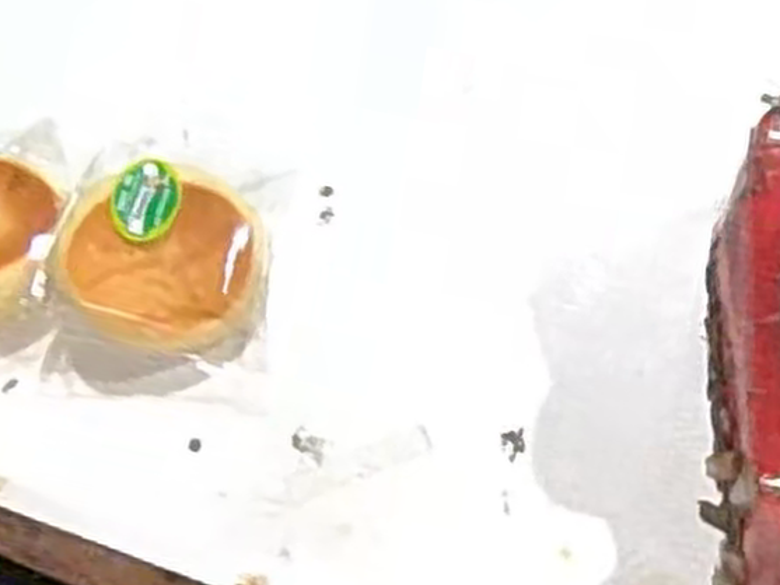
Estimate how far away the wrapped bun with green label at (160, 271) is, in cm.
51.7
